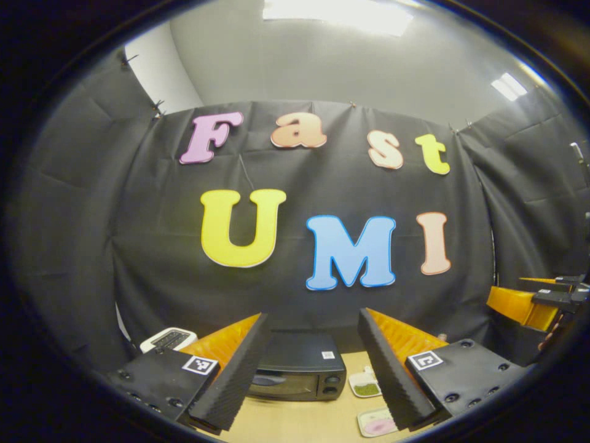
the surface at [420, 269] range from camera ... 682 mm
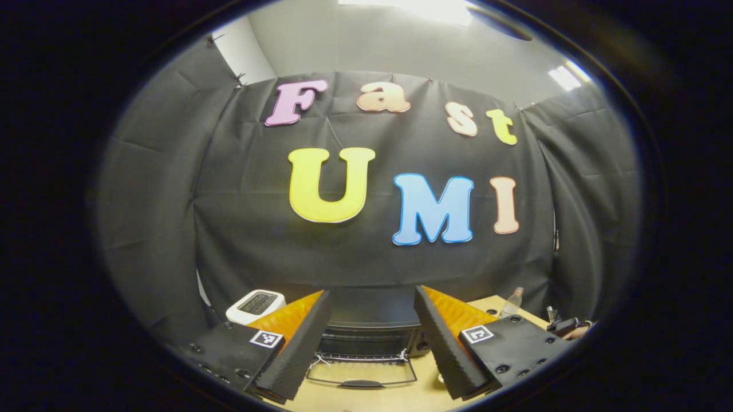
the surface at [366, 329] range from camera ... 332 mm
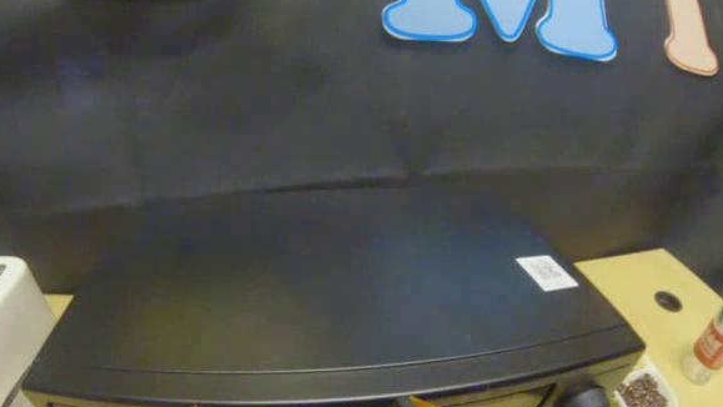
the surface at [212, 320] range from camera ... 183 mm
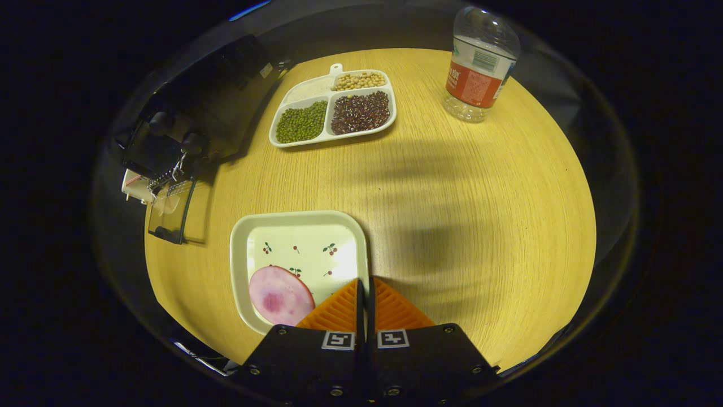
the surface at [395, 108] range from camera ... 165 mm
